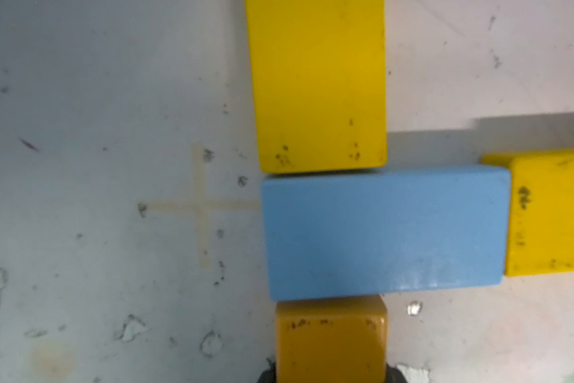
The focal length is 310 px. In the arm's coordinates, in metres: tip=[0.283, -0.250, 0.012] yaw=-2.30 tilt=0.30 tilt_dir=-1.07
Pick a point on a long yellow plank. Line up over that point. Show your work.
Long yellow plank: pixel (314, 38)
Going straight down, the gripper lands at: (330, 371)
Gap right in the picture ≈ -0.004 m
Gap up in the picture ≈ 0.086 m
Picture right, in the arm's axes = (cos(yaw), sin(yaw)) = (cos(-2.30), sin(-2.30)) = (-0.666, -0.746)
Picture up, in the arm's axes = (-sin(yaw), cos(yaw)) = (0.746, -0.666)
Move = gap right × picture right + gap up × picture up = -0.004 × (-0.666, -0.746) + 0.086 × (0.746, -0.666) = (0.067, -0.054) m
Goal = tip + move = (0.283, -0.250) + (0.067, -0.054) = (0.350, -0.304) m
Distance to move = √(0.067² + (-0.054)²) = 0.086 m
Lined up before the move (within 0.02 m)? 0.086 ≥ 0.02, so no
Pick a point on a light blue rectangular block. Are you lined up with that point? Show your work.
Light blue rectangular block: pixel (385, 234)
Going straight down, the gripper lands at: (330, 371)
Gap right in the picture ≈ 0.012 m
Gap up in the picture ≈ 0.045 m
Picture right, in the arm's axes = (cos(yaw), sin(yaw)) = (cos(-2.30), sin(-2.30)) = (-0.666, -0.746)
Picture up, in the arm's axes = (-sin(yaw), cos(yaw)) = (0.746, -0.666)
Move = gap right × picture right + gap up × picture up = 0.012 × (-0.666, -0.746) + 0.045 × (0.746, -0.666) = (0.026, -0.039) m
Goal = tip + move = (0.283, -0.250) + (0.026, -0.039) = (0.309, -0.289) m
Distance to move = √(0.026² + (-0.039)²) = 0.047 m
Lined up (within 0.02 m)? 0.047 ≥ 0.02, so no
